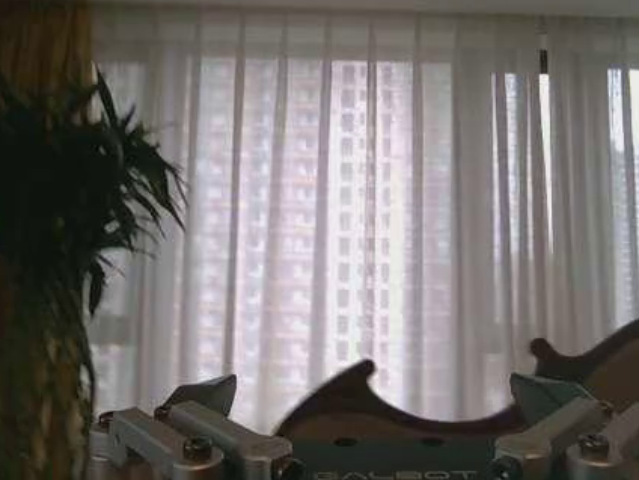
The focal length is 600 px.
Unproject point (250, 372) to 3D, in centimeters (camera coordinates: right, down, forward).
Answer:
(-27.5, 53.7, 242.3)

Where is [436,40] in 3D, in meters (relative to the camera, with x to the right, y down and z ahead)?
(0.520, -0.885, 2.623)

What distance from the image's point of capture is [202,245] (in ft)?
8.23

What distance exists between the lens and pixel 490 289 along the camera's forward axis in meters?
2.47

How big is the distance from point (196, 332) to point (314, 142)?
0.94 m

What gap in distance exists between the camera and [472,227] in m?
2.51

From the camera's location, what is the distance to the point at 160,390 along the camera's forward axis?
240.5 cm

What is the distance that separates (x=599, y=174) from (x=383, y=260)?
1028 millimetres

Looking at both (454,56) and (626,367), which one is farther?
(454,56)

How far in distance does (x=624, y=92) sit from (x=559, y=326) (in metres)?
1.10

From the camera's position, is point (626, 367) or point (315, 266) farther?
point (315, 266)

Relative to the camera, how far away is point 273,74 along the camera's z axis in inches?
102.68

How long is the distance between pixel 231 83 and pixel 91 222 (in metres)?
1.09

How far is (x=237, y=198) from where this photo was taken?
2532mm

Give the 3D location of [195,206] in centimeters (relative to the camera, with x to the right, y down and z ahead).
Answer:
(-52.0, -14.2, 253.5)

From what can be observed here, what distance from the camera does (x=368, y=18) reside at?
2634mm

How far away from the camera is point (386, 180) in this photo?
2.54 metres

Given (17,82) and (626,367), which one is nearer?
(626,367)

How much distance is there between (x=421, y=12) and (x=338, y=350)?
151.7 cm

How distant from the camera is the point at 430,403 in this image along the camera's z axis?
240.3cm

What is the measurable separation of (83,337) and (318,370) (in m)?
0.97
